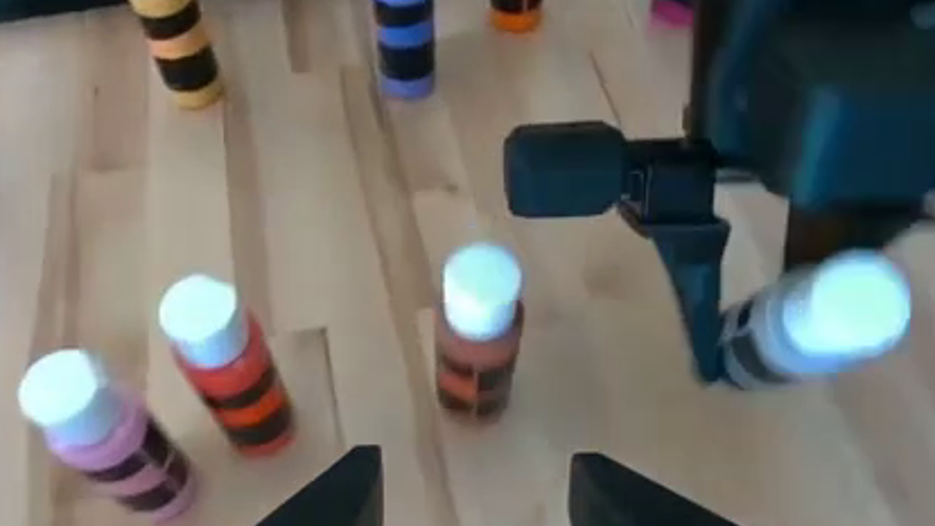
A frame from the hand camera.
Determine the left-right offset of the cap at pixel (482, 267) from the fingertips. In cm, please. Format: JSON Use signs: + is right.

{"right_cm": 1.4}

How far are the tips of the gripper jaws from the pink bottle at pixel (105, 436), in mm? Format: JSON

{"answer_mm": 180}

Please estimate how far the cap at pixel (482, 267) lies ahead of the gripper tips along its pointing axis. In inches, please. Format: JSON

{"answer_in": 6.0}

